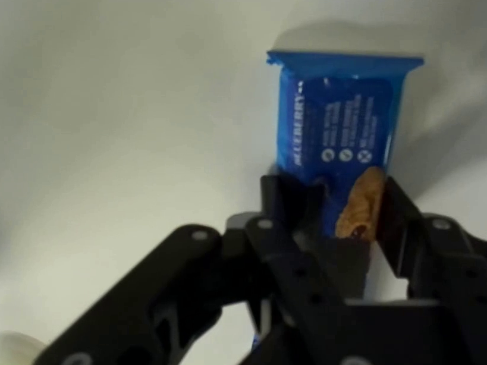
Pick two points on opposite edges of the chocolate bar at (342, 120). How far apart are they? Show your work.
Actual size ≈ 6.3 cm
Opposite edges: (337, 236), (345, 54)
Size in pixels = sqrt((345 - 337)^2 + (236 - 54)^2) = 182 px
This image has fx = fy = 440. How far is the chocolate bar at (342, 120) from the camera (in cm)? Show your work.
Distance = focal length * actual size / size in pixels = 440 * 6.3 / 182 = 15.2 cm
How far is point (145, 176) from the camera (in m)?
0.168
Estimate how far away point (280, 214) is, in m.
0.135
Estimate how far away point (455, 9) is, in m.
0.143
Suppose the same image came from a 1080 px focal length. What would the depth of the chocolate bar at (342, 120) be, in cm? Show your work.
Distance = focal length * actual size / size in pixels = 1080 * 6.3 / 182 = 37.4 cm
